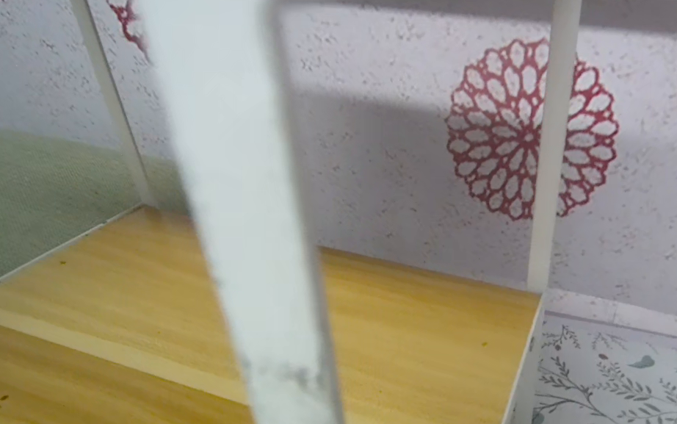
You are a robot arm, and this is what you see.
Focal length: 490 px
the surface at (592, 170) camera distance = 44.4 centimetres
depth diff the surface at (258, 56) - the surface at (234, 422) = -17.5 centimetres
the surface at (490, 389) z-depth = 20.7 centimetres
